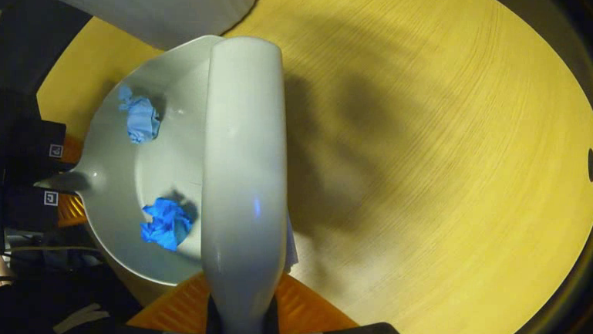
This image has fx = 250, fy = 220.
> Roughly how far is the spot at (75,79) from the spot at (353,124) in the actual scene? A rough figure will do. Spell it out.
Thirty-eight centimetres
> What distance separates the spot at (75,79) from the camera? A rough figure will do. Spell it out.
Twenty-three centimetres
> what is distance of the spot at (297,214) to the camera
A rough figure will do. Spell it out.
Seventeen centimetres
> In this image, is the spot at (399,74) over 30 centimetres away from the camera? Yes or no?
No
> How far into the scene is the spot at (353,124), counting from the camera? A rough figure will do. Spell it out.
Sixteen centimetres
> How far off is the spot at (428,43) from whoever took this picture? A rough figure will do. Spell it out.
Fifteen centimetres
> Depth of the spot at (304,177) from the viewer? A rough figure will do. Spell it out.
Seventeen centimetres
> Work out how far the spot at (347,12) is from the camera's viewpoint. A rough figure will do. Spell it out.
Sixteen centimetres
